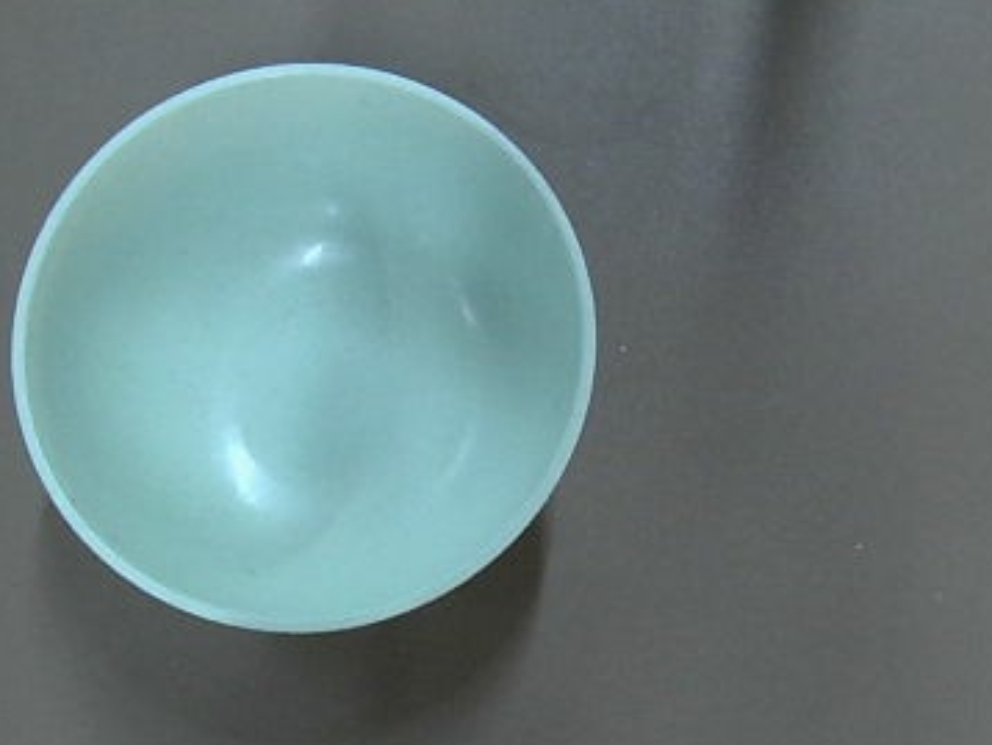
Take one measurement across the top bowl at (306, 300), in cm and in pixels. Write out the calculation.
Physical size ≈ 13.5 cm
Edge pixels: (12, 347), (594, 347)
Size in the image = 594 - 12 = 582 px
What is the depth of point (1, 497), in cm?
35.1
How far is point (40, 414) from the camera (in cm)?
30.0
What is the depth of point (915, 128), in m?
0.355
